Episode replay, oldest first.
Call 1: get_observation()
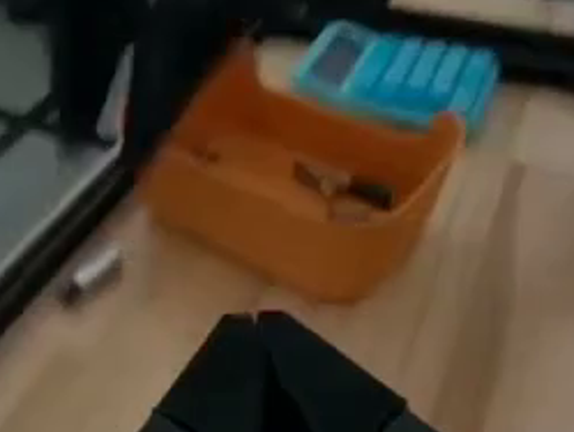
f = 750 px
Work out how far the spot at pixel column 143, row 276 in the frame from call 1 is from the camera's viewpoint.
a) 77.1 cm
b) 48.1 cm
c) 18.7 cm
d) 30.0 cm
b
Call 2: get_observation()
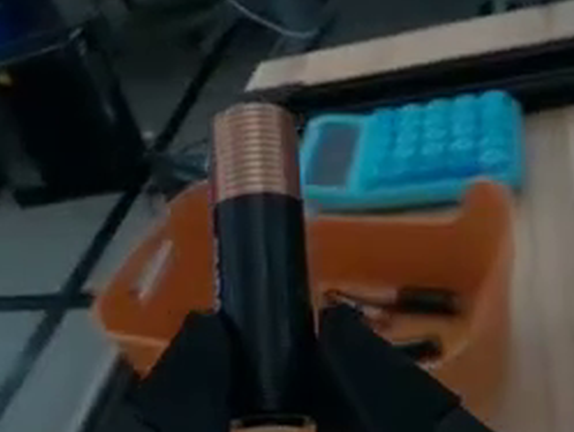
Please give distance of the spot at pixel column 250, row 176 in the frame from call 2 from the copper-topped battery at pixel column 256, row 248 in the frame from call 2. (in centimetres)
1.2 cm
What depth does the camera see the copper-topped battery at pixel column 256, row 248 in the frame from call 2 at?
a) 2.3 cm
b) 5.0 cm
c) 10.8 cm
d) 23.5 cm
c
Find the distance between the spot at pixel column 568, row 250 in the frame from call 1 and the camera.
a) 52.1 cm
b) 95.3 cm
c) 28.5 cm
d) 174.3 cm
a
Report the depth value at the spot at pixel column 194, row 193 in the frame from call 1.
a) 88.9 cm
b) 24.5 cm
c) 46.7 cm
c
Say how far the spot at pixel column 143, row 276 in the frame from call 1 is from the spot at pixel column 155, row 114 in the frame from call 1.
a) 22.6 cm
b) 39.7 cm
a
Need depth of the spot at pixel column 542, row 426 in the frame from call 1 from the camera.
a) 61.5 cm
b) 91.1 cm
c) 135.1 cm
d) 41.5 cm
d
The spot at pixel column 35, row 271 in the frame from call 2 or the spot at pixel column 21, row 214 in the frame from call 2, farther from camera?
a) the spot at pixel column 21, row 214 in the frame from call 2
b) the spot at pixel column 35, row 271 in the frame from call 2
a
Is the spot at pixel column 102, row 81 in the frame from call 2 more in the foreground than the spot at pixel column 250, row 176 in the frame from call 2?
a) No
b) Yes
a
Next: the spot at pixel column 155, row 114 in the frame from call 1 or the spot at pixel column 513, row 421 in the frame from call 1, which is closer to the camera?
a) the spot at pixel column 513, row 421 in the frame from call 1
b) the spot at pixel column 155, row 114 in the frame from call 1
b
